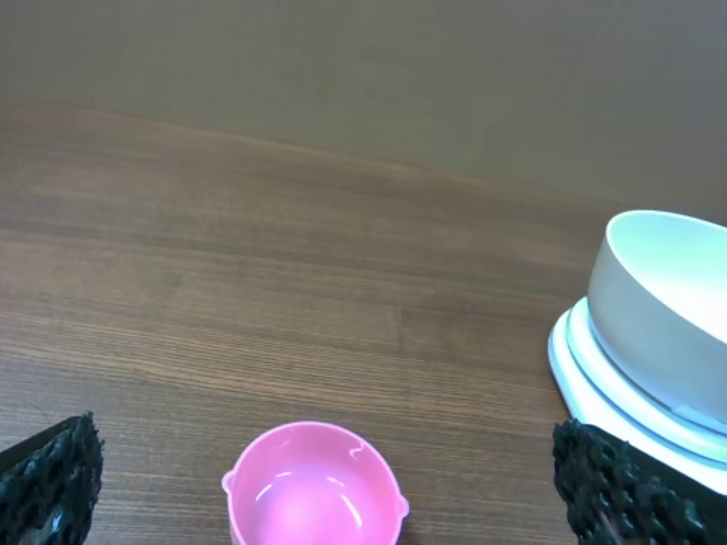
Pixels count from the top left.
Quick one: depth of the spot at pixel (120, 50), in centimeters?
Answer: 50.9 cm.
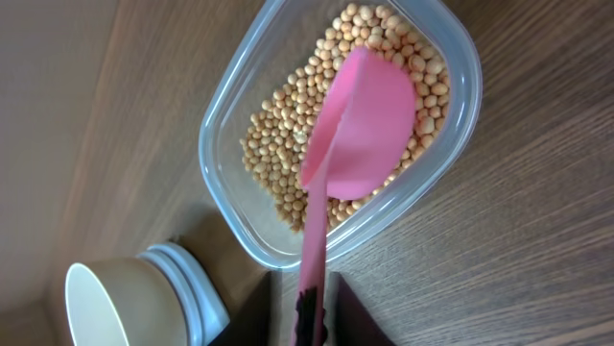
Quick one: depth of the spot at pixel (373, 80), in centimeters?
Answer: 13.9 cm.
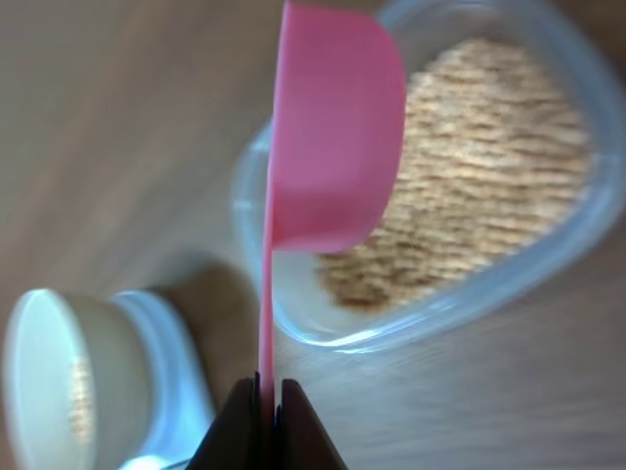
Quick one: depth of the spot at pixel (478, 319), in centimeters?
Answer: 23.9 cm.
